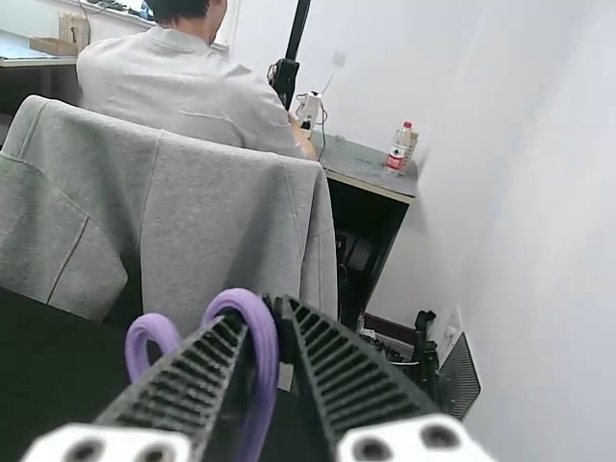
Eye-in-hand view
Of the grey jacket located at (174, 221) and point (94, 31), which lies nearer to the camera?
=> Going with the grey jacket located at (174, 221).
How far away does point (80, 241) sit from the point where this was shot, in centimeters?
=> Depth: 67.5 centimeters.
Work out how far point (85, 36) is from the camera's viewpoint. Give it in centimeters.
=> Roughly 198.5 centimeters.
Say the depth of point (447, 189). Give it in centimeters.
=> 178.6 centimeters from the camera.
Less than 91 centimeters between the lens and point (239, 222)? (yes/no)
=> Yes.
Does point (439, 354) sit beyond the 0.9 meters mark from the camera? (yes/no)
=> Yes.
